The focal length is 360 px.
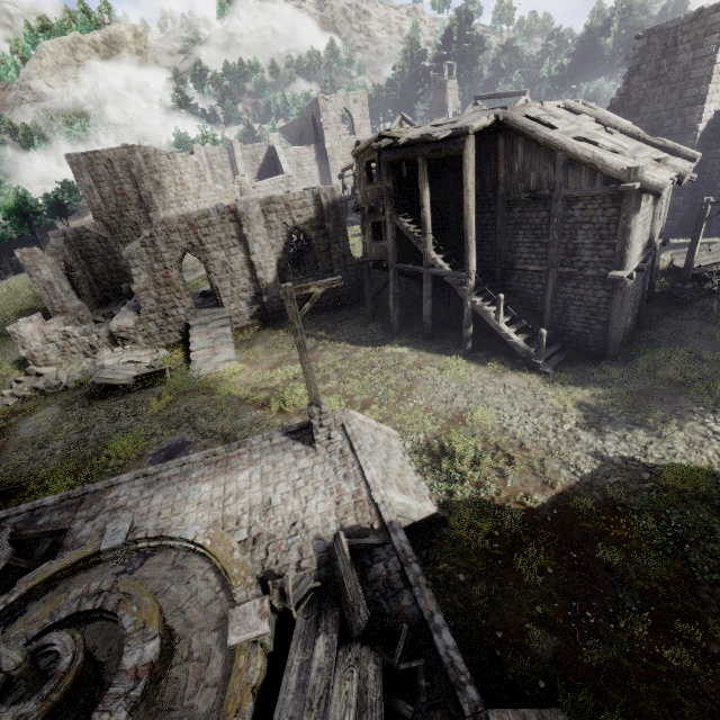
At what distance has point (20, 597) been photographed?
7.08 m

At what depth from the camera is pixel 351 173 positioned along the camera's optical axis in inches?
1510

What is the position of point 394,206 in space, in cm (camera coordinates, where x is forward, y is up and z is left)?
(1769, 754, -169)

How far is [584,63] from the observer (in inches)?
2168

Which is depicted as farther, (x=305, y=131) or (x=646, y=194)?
(x=305, y=131)

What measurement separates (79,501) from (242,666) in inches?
309

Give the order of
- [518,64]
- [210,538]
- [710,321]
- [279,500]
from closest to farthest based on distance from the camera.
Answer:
[210,538] < [279,500] < [710,321] < [518,64]

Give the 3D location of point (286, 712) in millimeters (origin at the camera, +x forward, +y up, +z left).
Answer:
(4773, -4676, 977)

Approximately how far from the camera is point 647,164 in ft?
41.9

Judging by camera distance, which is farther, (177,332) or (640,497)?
(177,332)

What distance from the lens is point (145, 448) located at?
1451 cm

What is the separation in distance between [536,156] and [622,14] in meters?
64.2

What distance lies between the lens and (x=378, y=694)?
5090mm

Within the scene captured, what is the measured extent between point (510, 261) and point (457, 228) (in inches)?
125

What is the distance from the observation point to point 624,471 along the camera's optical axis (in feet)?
33.2

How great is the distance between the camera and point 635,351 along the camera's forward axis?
14344mm

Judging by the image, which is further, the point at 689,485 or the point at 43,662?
the point at 689,485

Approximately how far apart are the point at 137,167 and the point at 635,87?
40.2 meters

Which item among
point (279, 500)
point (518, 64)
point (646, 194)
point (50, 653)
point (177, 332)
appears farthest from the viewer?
point (518, 64)

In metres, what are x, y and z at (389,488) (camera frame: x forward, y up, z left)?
(9.38, -3.35, -0.78)

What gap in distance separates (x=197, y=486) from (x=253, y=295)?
52.4 feet

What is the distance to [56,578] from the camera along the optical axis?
7.44 m

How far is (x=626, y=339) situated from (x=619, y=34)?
6703 cm
